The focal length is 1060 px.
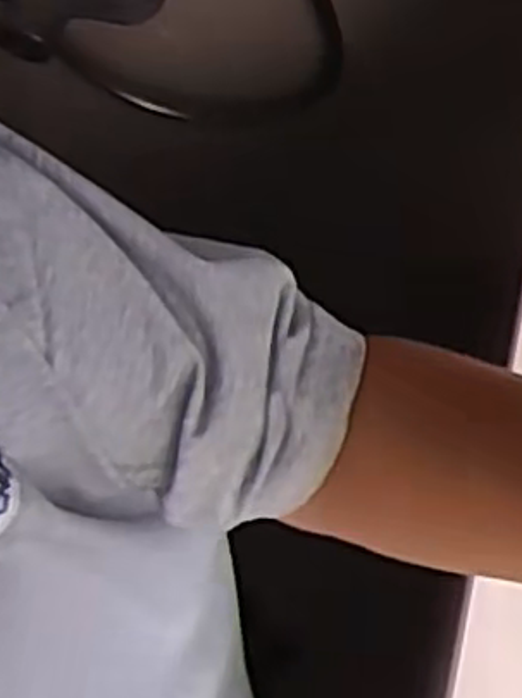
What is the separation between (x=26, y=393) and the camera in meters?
0.333

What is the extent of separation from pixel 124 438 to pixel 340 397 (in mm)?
72

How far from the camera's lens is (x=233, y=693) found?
0.599 m

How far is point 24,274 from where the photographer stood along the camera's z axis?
33.0 centimetres

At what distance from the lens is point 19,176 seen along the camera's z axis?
1.094ft

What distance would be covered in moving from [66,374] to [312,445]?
0.289 feet

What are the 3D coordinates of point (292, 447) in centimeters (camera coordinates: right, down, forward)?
(1.1, 3.3, 37.3)

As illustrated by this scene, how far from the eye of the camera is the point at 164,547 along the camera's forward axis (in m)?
0.495

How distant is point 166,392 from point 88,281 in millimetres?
43

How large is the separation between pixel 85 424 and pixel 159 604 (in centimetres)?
17.0

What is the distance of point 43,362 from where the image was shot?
0.331 m

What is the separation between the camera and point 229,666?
0.603 m

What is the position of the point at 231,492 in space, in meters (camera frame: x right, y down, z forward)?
(-0.009, 0.047, 0.372)

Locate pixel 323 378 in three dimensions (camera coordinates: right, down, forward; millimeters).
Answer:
(22, 10, 372)

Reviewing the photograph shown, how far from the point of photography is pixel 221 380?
351 millimetres

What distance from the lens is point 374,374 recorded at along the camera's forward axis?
365 mm

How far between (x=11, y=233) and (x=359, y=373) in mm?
125
